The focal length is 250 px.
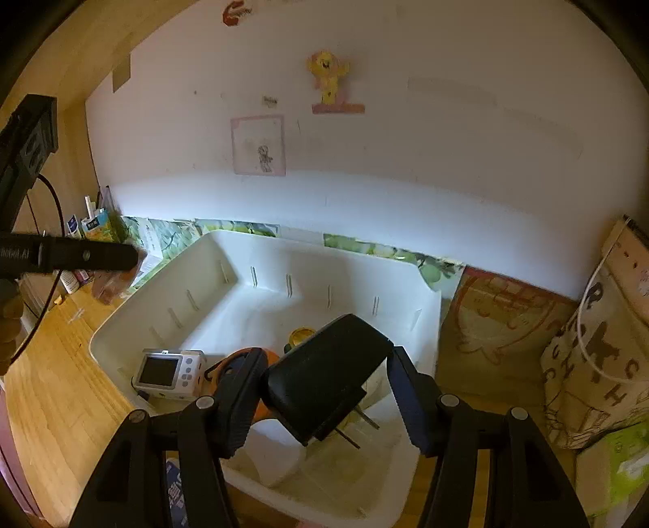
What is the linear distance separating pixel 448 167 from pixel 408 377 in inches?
7.25

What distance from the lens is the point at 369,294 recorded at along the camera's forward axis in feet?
0.96

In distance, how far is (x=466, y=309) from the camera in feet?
0.86

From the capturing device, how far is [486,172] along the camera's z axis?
0.558ft

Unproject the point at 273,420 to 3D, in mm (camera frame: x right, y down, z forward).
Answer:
(-47, 113, 188)

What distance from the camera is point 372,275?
0.28 meters

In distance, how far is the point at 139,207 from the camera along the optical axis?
14.77 inches

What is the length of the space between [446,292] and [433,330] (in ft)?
0.26

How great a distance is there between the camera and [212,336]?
0.956 feet

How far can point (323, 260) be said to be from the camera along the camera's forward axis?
11.46 inches

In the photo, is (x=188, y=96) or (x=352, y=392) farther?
(x=188, y=96)

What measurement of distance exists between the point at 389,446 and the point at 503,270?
8.20 inches

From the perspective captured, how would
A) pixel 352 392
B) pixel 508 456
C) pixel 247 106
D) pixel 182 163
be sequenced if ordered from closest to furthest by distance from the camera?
pixel 508 456, pixel 352 392, pixel 247 106, pixel 182 163

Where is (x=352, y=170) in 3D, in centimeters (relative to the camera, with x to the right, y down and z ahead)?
(2.3, -11.1, 21.9)

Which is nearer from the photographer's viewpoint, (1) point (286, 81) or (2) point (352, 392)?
(2) point (352, 392)

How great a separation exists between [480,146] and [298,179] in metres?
0.18

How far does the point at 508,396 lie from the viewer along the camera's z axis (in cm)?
21.1

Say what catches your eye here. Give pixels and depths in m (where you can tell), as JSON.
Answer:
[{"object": "patterned bag", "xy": [595, 357]}, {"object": "brown bag", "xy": [498, 325], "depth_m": 0.255}, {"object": "black power adapter", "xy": [325, 374], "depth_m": 0.096}, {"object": "yellow lid", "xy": [302, 334]}]
